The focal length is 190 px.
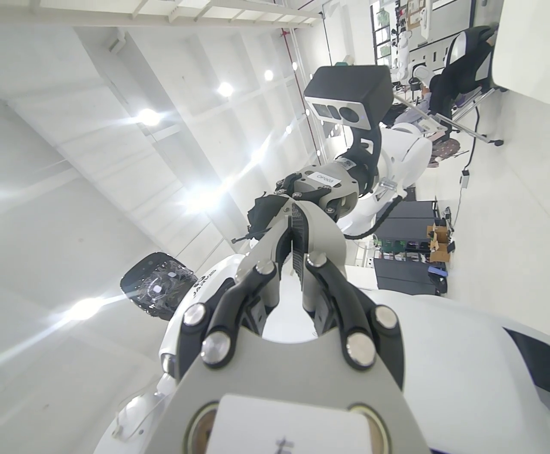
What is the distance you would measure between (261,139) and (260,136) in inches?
2.66

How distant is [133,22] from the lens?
320.0 centimetres

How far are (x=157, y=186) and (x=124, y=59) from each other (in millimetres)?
2320

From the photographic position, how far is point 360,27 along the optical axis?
509.6cm

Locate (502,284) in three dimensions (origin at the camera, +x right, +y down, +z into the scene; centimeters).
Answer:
(201.8, 69.2, 182.7)

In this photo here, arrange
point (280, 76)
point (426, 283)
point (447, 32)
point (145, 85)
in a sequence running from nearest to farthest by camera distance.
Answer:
1. point (447, 32)
2. point (145, 85)
3. point (426, 283)
4. point (280, 76)

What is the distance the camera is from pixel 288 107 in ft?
19.68

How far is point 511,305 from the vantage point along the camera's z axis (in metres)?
1.68

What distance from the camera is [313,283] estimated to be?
85 millimetres

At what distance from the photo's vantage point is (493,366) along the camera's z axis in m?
0.21

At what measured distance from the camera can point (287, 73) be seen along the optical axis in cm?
593.3

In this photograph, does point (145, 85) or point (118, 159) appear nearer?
point (118, 159)

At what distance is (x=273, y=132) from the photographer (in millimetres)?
5617

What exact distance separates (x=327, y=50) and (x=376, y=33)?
1.39 metres

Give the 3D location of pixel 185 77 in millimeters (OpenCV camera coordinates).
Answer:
(-2108, -2674, 3802)

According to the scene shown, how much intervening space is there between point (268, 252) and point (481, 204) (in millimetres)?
3144

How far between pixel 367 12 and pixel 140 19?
5112mm

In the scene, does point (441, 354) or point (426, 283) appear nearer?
point (441, 354)

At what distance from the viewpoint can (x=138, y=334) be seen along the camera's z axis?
3255 millimetres

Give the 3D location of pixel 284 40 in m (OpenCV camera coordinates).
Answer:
(-0.209, -5.175, 5.776)

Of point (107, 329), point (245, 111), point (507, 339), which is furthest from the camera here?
point (245, 111)

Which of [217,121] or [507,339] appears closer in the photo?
[507,339]

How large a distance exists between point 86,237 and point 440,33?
17.846 ft
